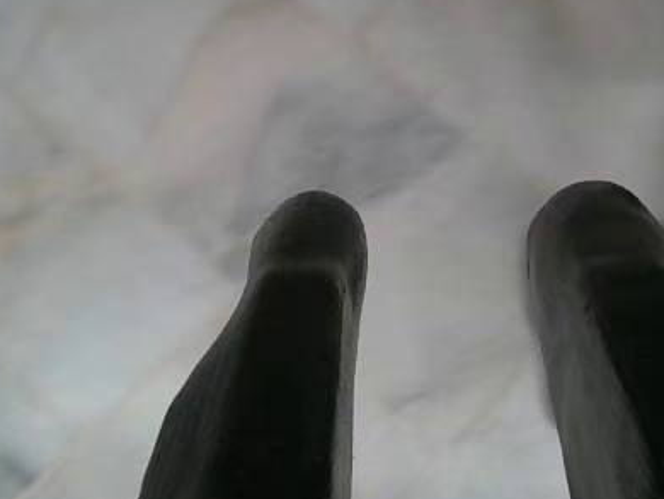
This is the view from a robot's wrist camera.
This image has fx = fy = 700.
**Question:** Which of the two, the point at (x=22, y=252) or the point at (x=593, y=51), is further from the camera?
**Answer:** the point at (x=22, y=252)

**Question:** Looking at this photo, what's the depth of the grey-white marble floor tiles near (x=274, y=45)? Use inches. Round it.
**Answer:** around 24 in

**Question:** In three-dimensional space, how far apart are the point at (x=291, y=14) and the point at (x=118, y=404)? Use inches. Round it.
**Answer:** around 16 in

**Question:** The point at (x=72, y=464) or the point at (x=291, y=14): which one is nearer the camera?
**Answer:** the point at (x=291, y=14)

**Question:** How far from the camera would you say the point at (x=302, y=143) is? Use inches. Round it.
**Answer:** around 24 in

**Question:** please estimate depth for the point at (x=89, y=106)
Use inches. Round it.
**Answer:** around 26 in

**Question:** what is distance of the point at (x=118, y=404) to the camera
Use inches. Round it.
**Answer:** around 27 in

